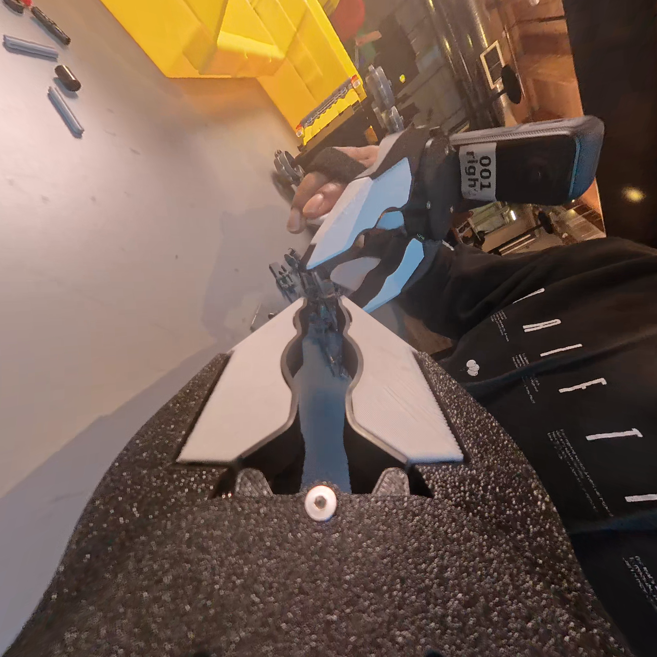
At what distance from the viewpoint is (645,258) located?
297 mm

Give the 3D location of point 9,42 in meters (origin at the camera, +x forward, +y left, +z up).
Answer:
(0.134, 0.155, 0.139)

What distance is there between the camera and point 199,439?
0.222 ft

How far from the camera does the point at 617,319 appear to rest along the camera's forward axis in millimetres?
273

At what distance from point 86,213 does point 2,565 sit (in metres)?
0.135

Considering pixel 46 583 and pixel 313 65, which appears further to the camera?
pixel 313 65

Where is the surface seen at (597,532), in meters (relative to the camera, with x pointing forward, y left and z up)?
(0.201, -0.196, -0.149)

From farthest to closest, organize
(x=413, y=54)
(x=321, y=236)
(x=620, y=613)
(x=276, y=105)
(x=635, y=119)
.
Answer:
(x=413, y=54) > (x=635, y=119) > (x=276, y=105) > (x=620, y=613) > (x=321, y=236)

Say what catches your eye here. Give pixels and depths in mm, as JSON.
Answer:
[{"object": "dark link", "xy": [288, 277], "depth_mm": 236}]

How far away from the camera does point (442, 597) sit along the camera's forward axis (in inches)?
1.62

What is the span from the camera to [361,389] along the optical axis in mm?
82

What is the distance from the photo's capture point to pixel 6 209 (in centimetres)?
10.9

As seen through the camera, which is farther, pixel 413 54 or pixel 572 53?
pixel 413 54

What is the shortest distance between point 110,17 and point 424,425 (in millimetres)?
339

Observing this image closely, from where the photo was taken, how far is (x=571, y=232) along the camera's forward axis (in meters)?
4.831

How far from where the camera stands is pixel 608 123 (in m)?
3.019

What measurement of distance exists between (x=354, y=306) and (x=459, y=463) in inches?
2.98

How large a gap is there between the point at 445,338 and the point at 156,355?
16.88 inches
